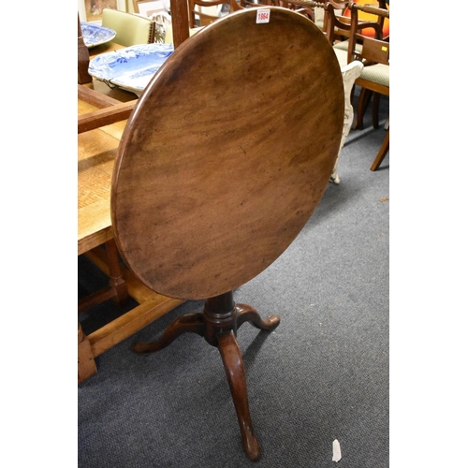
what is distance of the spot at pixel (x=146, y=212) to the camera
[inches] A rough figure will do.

94 in

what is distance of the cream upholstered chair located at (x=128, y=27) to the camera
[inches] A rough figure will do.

183 in

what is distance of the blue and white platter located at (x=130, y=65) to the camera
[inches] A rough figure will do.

137 in

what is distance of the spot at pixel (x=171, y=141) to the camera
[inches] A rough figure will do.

91 in

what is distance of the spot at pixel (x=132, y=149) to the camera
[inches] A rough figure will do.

89 in

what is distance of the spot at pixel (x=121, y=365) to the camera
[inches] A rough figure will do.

139 in

